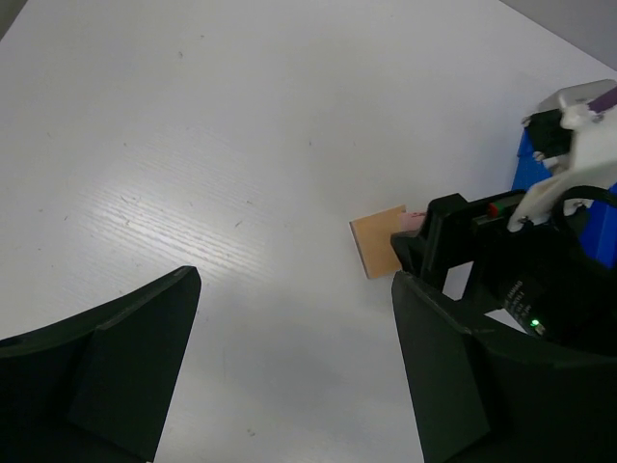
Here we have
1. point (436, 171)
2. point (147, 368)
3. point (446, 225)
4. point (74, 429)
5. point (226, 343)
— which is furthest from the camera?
point (436, 171)

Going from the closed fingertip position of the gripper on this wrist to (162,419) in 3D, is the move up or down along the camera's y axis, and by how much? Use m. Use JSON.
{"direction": "down", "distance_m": 0.040}

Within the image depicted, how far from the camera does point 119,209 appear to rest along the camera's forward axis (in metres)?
0.38

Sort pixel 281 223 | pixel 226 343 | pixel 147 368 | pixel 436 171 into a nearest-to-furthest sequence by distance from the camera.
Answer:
1. pixel 147 368
2. pixel 226 343
3. pixel 281 223
4. pixel 436 171

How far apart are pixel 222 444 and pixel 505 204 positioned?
0.34 m

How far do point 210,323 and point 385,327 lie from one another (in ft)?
0.61

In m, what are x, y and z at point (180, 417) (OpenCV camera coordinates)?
(-0.125, 0.178, 0.366)

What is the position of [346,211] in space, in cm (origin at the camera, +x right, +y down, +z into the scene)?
(4.3, -2.6, 42.5)

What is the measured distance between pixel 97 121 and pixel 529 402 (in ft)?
1.41

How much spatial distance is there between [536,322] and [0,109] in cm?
48.5

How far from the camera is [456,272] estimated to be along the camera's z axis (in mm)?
429

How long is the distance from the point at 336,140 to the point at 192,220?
0.18 meters

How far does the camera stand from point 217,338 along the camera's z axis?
0.38m

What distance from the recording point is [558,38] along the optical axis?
517 mm

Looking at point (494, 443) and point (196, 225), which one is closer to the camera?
point (494, 443)

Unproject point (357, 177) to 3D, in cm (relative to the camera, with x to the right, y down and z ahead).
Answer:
(5.5, -6.6, 43.2)

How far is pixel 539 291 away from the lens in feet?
0.68

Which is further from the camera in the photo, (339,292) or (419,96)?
(419,96)

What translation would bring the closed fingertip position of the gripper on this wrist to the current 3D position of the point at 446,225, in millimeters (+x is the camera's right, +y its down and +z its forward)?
(87, -22, 71)

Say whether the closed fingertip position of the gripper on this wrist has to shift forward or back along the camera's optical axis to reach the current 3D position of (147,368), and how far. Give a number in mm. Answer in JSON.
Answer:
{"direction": "back", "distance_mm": 47}

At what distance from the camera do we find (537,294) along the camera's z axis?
208 mm

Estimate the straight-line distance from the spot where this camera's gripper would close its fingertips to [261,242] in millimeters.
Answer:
256

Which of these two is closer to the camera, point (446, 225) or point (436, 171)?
point (446, 225)

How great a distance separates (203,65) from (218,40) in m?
0.03

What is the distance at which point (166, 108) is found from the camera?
397 millimetres

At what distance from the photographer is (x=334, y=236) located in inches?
16.47

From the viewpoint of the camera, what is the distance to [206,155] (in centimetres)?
40.0
